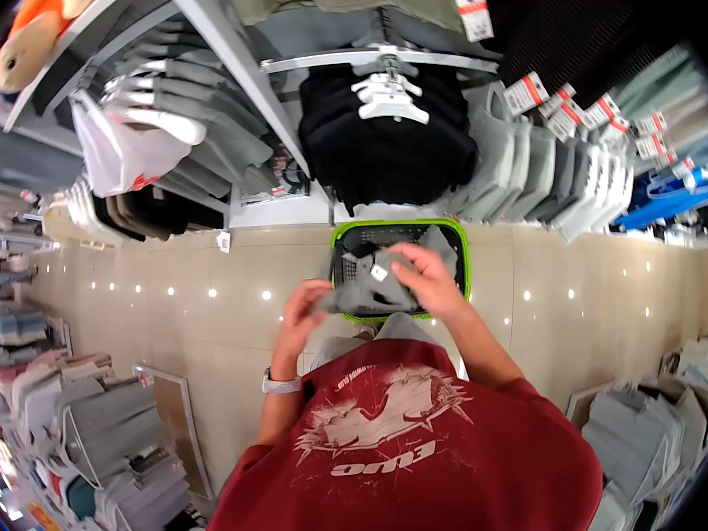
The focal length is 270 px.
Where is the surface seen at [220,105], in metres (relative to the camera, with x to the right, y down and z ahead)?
(-0.296, -0.365, 0.480)

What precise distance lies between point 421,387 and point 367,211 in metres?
1.09

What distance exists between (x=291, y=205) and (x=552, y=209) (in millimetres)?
1237

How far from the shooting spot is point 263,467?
0.795ft

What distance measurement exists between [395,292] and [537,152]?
2.048 ft

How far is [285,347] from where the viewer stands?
38.7 cm

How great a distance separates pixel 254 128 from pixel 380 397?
718 millimetres

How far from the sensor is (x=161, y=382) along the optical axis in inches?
58.17

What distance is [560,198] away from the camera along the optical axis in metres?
0.64

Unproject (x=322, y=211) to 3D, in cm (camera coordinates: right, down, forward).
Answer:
(-16.7, -28.8, 140.8)

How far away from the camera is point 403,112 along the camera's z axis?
0.55 metres

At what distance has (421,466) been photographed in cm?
21.0

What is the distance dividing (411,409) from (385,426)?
39mm

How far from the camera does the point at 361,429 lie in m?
0.31

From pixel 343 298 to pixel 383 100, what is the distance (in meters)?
0.43

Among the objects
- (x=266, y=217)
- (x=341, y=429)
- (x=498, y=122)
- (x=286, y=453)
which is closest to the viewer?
(x=286, y=453)

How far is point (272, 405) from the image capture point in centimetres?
38.6

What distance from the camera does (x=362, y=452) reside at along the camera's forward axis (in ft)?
0.85

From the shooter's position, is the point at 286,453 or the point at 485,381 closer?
the point at 286,453

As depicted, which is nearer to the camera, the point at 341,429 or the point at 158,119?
the point at 341,429

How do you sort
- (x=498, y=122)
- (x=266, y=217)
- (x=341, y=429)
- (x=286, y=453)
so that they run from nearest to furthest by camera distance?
(x=286, y=453), (x=341, y=429), (x=498, y=122), (x=266, y=217)

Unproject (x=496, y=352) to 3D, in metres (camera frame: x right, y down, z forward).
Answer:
(0.211, 0.126, 0.344)

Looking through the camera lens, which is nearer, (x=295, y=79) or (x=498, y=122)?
(x=498, y=122)
